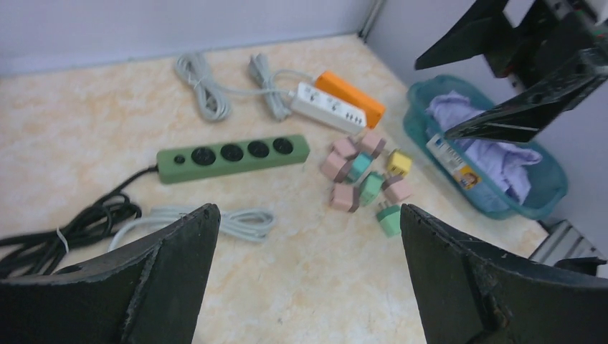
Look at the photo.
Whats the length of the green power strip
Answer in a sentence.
The estimated length of the green power strip is 24.6 cm.

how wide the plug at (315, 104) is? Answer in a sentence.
The real-world width of the plug at (315, 104) is close to 5.9 cm.

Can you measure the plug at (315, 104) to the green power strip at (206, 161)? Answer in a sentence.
The green power strip at (206, 161) lies at a distance from the plug at (315, 104) of about 23.7 cm.

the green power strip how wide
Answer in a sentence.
The estimated width of the green power strip is 5.0 cm.

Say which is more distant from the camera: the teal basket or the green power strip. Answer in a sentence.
Of the teal basket and the green power strip, the one sitting further away is the teal basket.

